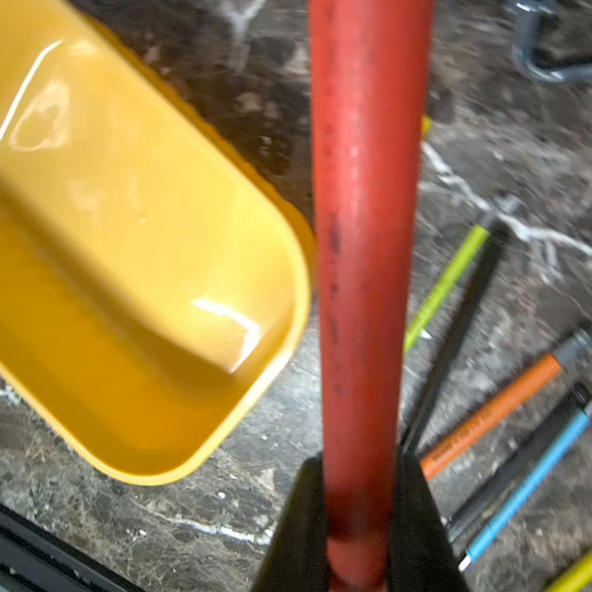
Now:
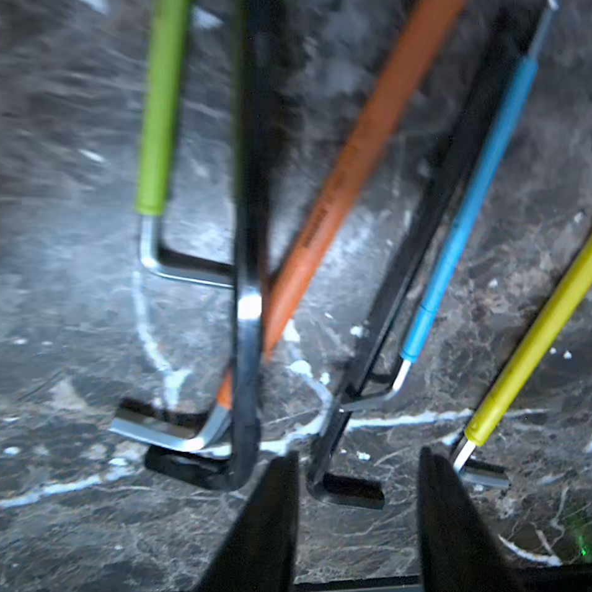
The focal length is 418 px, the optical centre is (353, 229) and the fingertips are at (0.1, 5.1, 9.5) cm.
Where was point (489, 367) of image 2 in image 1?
out of view
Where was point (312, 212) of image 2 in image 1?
[443, 442]
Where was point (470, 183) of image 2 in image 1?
[537, 463]
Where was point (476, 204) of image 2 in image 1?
[539, 477]
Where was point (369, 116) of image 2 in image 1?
[490, 408]
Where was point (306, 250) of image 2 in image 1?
[434, 460]
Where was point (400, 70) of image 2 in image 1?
[513, 393]
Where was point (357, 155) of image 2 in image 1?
[478, 425]
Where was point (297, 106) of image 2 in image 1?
[453, 385]
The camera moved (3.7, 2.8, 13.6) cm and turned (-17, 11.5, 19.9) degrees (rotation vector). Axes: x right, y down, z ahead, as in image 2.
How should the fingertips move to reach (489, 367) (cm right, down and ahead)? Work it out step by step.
Match in image 1: out of view, so can't triangulate
Depth by eye ≈ 17.9 cm
Right of the camera ≈ 5.9 cm
Down from the camera ≈ 5.5 cm
Offset = (right, down, depth) − fingertips = (5.9, 5.5, 17.9) − (0.1, 5.1, 9.5) = (5.8, 0.4, 8.4) cm
Would the fingertips close on that exact spot? no
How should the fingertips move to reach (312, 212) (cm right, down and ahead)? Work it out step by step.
Match in image 1: (443, 442)
Lens distortion: small, but non-square pixels can throw off triangulation
Depth by eye ≈ 13.1 cm
Right of the camera = (x − centre x) × depth ÷ focal length = (312 − 353) × 13.1 ÷ 418 = -1.3 cm
Down from the camera = (y − centre y) × depth ÷ focal length = (212 − 229) × 13.1 ÷ 418 = -0.5 cm
Offset = (right, down, depth) − fingertips = (-1.3, -0.5, 13.1) − (0.1, 5.1, 9.5) = (-1.4, -5.6, 3.6) cm
Would the fingertips close on that exact spot? no
